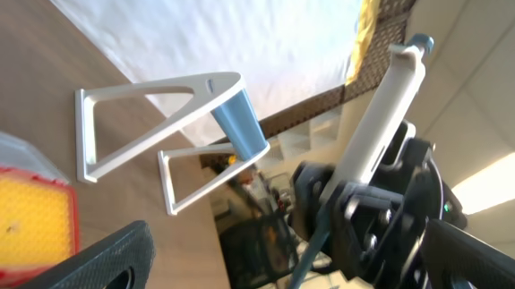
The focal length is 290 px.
**In the camera view, which horizontal direction from the pipette at pixel x=376, y=130 is the gripper in?
A) left B) right**
A) left

**Could the fingertips reach the tip box at pixel x=31, y=229 by traveling at most 490 millimeters in a straight line?
A) Yes B) No**
A) Yes

**Vertical direction only, in the image: which way is the tip box at pixel x=31, y=229 from the pipette at pixel x=376, y=130, up or down?
A) down B) up**
A) down

